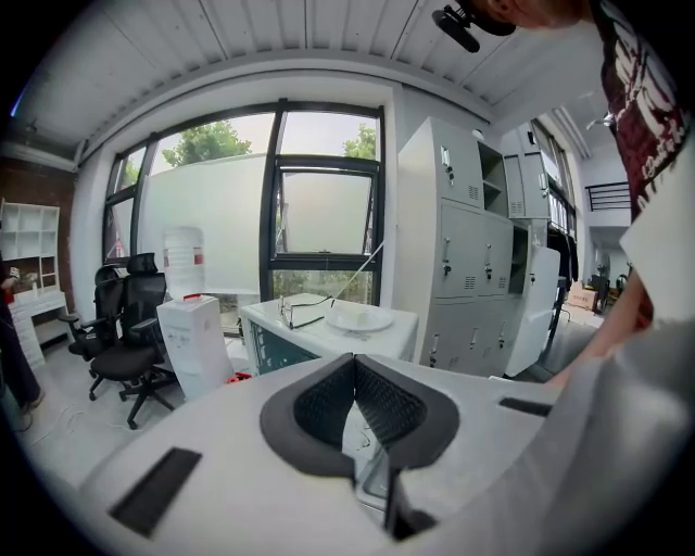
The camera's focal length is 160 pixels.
Relative to the camera, is point (392, 181) farther off than point (278, 207)? (Y/N)

N

How far back from the lens is point (418, 290)? No need to be exact.

77 cm

I need to know which is nearer the camera, point (329, 168) or point (447, 317).

point (447, 317)

Camera-to-point (383, 133) range? No need to be exact.

116 cm

Depth to point (459, 253), please. No need to be exact.

67 cm

